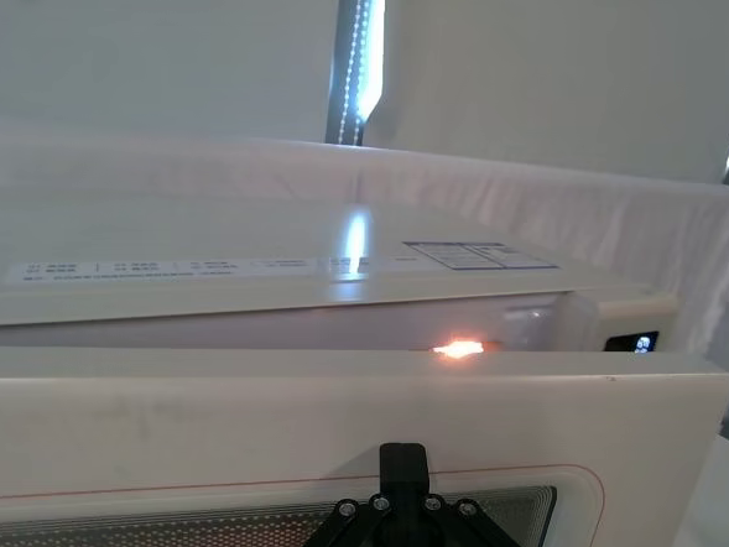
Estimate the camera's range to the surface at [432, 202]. approximately 0.619 m
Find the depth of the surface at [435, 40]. approximately 0.787 m
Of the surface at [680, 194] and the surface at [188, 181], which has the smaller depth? the surface at [188, 181]
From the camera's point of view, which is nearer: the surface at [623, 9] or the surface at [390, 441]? the surface at [390, 441]
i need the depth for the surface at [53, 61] approximately 0.592 m
